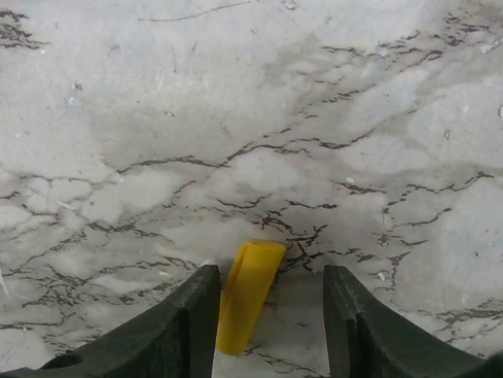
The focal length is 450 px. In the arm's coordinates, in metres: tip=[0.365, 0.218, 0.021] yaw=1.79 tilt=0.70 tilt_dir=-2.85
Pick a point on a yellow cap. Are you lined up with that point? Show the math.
Yellow cap: pixel (258, 256)
Spot straight below the gripper: (272, 274)
Offset right in the image ≈ -0.004 m
Offset up in the image ≈ 0.007 m
Image right, in the arm's axes = (cos(yaw), sin(yaw)) = (cos(1.79), sin(1.79)) = (-0.217, 0.976)
Image up, in the arm's axes = (-sin(yaw), cos(yaw)) = (-0.976, -0.217)
Move = offset right × image right + offset up × image up = -0.004 × (-0.217, 0.976) + 0.007 × (-0.976, -0.217) = (-0.006, -0.005) m
New position = tip + move = (0.365, 0.218) + (-0.006, -0.005) = (0.359, 0.213) m
Distance to move = √((-0.006)² + (-0.005)²) = 0.008 m
Lined up (within 0.02 m)? 0.008 < 0.02, so yes
